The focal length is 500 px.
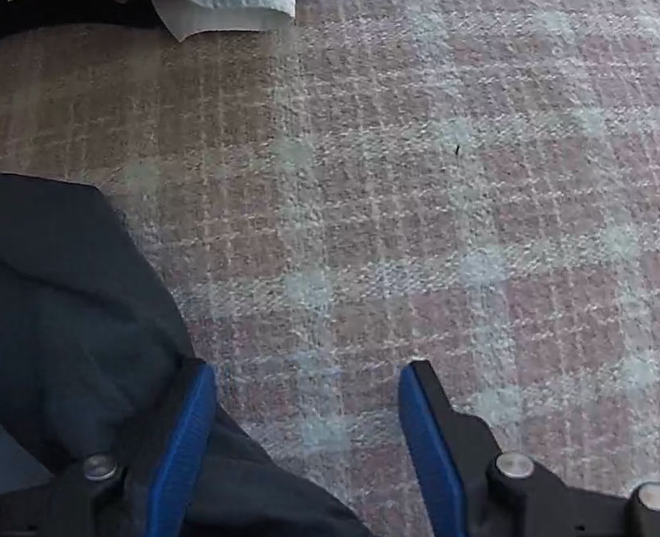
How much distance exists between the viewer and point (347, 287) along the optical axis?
0.14m

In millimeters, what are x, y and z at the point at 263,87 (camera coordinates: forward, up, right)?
(150, 57, -21)

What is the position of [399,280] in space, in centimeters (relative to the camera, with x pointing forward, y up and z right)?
(13.9, -0.3, 2.0)

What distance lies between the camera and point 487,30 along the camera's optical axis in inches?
6.04

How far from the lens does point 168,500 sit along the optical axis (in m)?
0.07

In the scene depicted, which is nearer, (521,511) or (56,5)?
(521,511)

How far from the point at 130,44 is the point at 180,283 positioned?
0.295ft

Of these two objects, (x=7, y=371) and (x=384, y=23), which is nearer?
(x=7, y=371)

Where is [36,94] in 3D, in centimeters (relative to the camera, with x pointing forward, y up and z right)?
(15.4, 6.4, -10.9)

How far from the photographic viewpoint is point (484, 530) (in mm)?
64

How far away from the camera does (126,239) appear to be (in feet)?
0.45

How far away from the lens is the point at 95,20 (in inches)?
6.25

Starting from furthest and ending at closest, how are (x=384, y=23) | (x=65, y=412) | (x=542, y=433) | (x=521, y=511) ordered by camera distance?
(x=384, y=23)
(x=542, y=433)
(x=65, y=412)
(x=521, y=511)

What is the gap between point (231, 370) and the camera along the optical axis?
5.36 inches

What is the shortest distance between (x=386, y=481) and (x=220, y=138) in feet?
0.37

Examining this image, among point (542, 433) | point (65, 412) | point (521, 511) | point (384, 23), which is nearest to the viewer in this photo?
point (521, 511)

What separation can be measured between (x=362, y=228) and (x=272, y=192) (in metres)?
0.03

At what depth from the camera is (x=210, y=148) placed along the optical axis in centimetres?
14.7

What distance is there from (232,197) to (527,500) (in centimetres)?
11.3

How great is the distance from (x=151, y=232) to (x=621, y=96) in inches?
6.54

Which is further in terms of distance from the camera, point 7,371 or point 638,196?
point 638,196

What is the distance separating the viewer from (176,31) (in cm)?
15.2

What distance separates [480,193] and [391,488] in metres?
0.09
